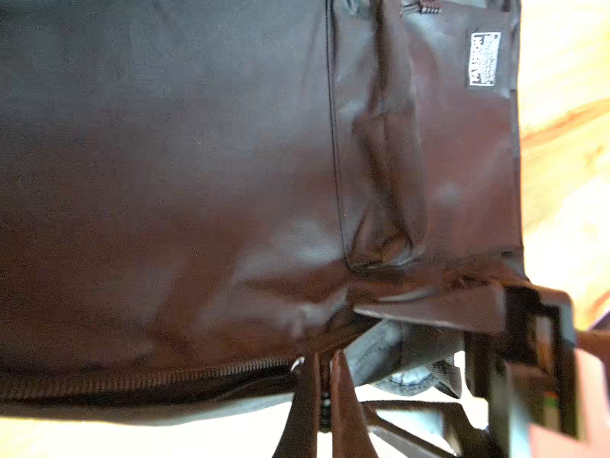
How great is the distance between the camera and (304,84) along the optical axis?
17.8cm

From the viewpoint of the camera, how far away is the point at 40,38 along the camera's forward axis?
0.516 ft

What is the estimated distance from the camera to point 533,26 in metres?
0.286

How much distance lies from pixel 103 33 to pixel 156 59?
0.031 metres

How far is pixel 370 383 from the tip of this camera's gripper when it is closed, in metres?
0.115

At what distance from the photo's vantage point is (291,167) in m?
0.177

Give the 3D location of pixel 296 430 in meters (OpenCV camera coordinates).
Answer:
(-0.002, 0.046, 0.065)

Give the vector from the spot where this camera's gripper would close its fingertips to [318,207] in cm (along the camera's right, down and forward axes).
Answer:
(0.5, -6.3, 8.7)

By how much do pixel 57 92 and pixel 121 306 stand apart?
12.4cm

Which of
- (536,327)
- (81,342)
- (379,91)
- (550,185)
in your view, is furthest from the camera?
(550,185)

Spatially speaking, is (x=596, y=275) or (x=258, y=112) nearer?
(x=258, y=112)

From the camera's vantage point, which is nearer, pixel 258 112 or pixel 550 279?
pixel 258 112

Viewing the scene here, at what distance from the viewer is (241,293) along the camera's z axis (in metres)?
0.173

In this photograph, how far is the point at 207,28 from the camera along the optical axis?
17.4 centimetres

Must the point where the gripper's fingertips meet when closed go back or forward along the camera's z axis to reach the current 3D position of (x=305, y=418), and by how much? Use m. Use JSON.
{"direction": "back", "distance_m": 0.027}

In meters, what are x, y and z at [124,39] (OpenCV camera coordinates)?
(-0.114, -0.112, 0.167)

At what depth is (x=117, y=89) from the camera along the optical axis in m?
0.167

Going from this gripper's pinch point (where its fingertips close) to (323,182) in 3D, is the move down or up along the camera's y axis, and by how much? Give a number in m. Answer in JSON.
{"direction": "up", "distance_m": 0.080}

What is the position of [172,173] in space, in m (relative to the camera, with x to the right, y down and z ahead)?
(-0.085, -0.034, 0.172)

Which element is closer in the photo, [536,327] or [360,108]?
[536,327]

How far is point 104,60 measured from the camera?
165 mm

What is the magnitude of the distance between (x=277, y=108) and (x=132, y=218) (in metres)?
0.111

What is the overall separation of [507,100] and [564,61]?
18.9 centimetres

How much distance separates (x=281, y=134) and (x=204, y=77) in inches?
2.48

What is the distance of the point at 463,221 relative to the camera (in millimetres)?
201

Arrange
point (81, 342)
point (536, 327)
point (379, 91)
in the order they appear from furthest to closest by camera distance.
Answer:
1. point (379, 91)
2. point (81, 342)
3. point (536, 327)

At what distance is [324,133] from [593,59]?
439mm
